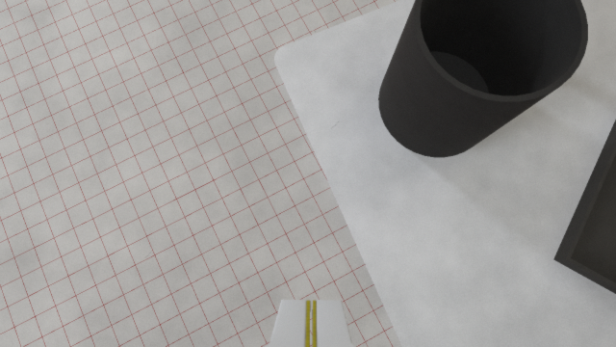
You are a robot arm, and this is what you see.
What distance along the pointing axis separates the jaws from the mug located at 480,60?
20.3 cm
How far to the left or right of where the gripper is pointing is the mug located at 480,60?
11.8 cm right
